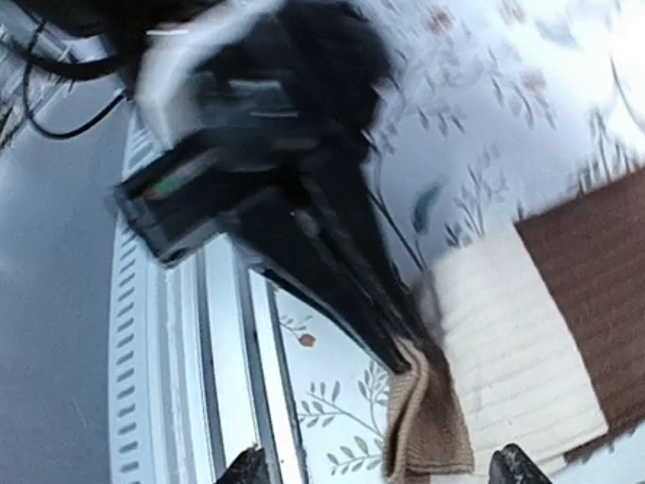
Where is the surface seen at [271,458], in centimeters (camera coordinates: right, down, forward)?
(-2.3, 9.1, 19.5)

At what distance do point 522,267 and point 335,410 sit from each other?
91 millimetres

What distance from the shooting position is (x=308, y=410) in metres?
0.196

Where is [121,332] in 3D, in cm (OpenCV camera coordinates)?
(-12.6, 5.7, 28.8)

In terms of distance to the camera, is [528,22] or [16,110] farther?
[16,110]

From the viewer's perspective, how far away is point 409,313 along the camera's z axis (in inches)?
6.30

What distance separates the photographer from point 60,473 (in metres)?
0.269

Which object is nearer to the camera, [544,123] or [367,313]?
[367,313]

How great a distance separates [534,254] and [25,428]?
1.200 feet

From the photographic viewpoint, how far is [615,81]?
0.179 m

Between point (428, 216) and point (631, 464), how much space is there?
0.126 metres

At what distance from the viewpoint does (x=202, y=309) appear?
0.843 feet

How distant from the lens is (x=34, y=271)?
1.351 ft

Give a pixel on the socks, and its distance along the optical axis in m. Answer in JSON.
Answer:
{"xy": [603, 323], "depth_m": 0.138}

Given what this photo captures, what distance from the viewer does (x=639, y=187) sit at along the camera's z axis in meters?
0.149

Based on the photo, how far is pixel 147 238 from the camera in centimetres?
14.4

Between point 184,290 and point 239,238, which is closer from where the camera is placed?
point 239,238

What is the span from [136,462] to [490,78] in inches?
10.48
